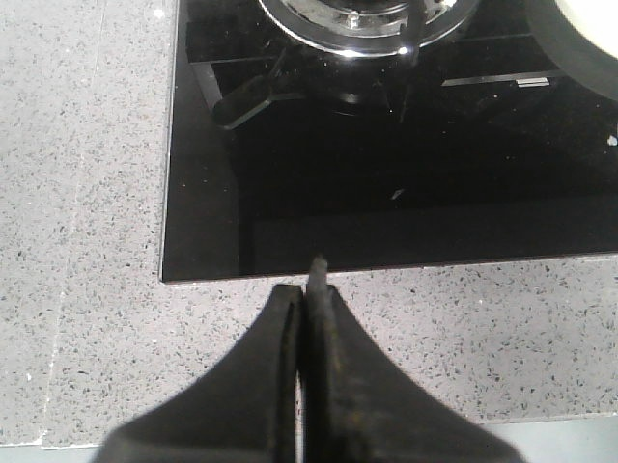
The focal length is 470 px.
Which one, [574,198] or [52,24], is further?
[52,24]

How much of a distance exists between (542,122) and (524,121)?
0.036ft

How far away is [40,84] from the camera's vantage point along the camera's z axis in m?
0.353

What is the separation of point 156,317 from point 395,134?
190 mm

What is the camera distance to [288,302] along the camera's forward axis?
112mm

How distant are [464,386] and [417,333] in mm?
36

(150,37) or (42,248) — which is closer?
(42,248)

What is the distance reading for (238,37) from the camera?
35.8 cm

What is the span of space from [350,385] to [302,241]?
21.8 cm

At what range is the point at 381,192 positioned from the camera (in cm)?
30.1

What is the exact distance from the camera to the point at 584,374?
0.847 feet

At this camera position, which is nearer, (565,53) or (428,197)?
(428,197)

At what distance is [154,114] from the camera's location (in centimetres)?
33.7

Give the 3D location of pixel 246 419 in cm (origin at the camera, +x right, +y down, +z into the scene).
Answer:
(-0.8, 2.7, 6.2)

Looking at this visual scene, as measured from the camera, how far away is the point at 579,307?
272 millimetres

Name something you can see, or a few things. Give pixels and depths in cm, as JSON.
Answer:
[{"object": "speckled grey bench", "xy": [87, 222], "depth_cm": 30.7}]

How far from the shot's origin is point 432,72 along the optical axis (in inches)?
13.19

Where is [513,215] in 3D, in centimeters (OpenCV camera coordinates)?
(12.4, 0.3, 29.0)
